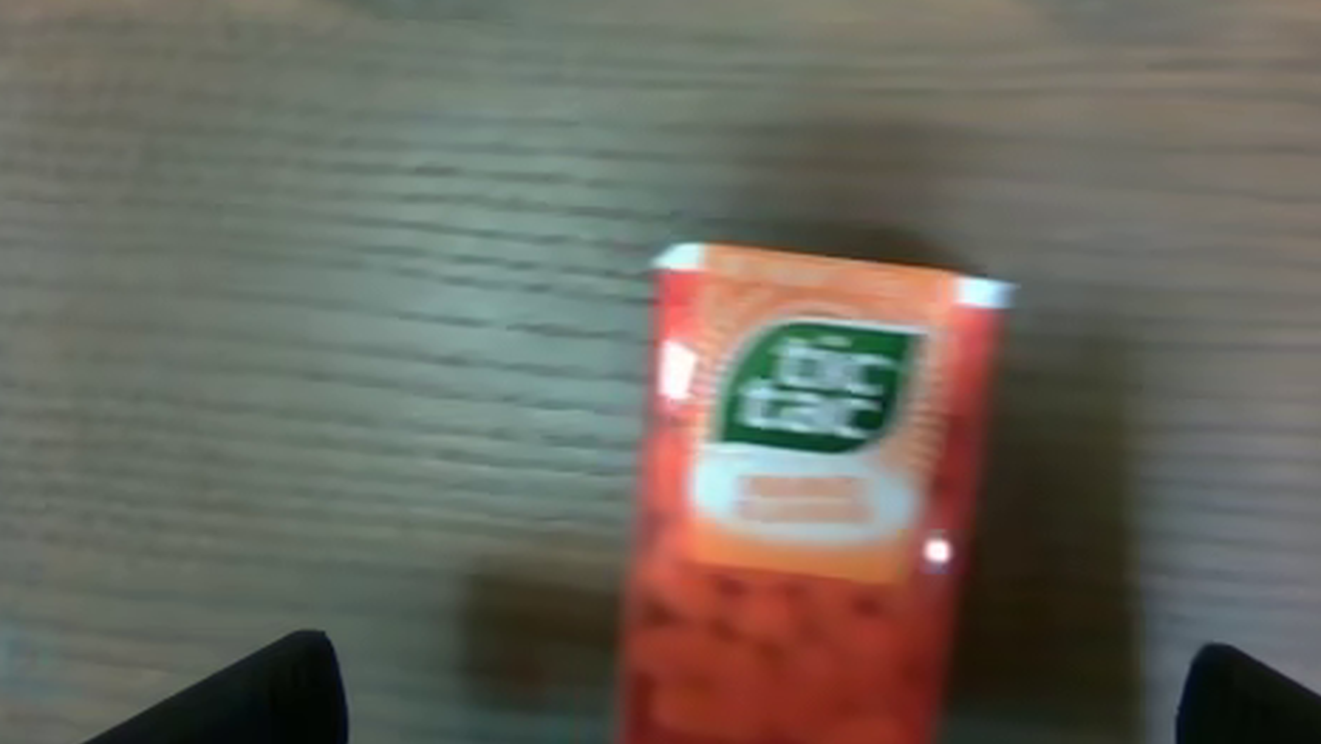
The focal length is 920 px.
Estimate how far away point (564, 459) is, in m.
0.116
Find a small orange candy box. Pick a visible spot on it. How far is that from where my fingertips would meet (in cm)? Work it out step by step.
Where the fingertips would meet: pixel (743, 701), depth: about 9.6 cm
Small orange candy box: pixel (821, 349), depth: about 9.7 cm
Forward = object depth - fingertip depth = 9.7 - 9.6 = 0.1 cm
Right of the fingertips: about 0.8 cm
Down from the fingertips: about -3.7 cm
Total distance = sqrt(forward^2 + right^2 + down^2) = sqrt(0.1^2 + 0.8^2 + (-3.7)^2) = 3.8 cm
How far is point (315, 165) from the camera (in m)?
0.115
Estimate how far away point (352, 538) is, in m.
0.117
